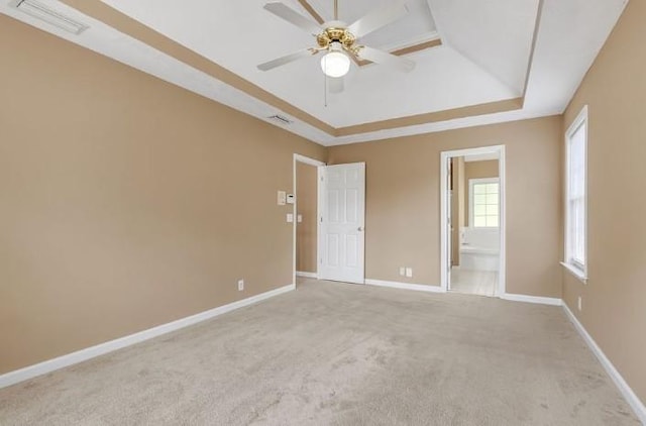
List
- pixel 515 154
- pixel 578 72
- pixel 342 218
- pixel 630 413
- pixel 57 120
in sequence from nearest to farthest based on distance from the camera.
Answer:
pixel 630 413
pixel 57 120
pixel 578 72
pixel 515 154
pixel 342 218

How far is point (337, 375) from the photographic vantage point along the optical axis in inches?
93.7

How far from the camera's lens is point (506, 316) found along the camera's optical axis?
3768 millimetres

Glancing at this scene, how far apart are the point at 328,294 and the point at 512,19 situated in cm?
388

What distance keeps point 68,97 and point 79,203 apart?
838 millimetres

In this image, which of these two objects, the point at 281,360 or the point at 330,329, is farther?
the point at 330,329

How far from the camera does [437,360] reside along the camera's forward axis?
261cm

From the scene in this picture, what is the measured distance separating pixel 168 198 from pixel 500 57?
12.3 feet

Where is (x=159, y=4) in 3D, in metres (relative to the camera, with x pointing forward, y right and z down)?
(2.50, -1.28, -1.64)

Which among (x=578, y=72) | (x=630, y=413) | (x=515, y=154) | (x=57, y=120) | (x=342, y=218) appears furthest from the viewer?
(x=342, y=218)

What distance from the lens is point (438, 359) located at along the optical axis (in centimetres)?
263

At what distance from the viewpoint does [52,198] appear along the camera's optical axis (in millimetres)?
2422

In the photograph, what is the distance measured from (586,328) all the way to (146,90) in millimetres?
4749

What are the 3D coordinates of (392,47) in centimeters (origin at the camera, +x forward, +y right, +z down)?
(370, 80, -192)

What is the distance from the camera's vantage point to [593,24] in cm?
226

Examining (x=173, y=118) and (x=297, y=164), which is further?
(x=297, y=164)

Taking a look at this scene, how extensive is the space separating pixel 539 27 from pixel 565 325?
299cm

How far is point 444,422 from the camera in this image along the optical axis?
183 centimetres

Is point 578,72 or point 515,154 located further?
point 515,154

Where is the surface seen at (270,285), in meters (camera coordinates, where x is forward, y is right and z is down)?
(4.62, -0.77, 1.05)

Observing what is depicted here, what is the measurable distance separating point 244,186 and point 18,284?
7.91 ft

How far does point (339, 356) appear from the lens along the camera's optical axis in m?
2.69

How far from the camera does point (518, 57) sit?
10.5ft
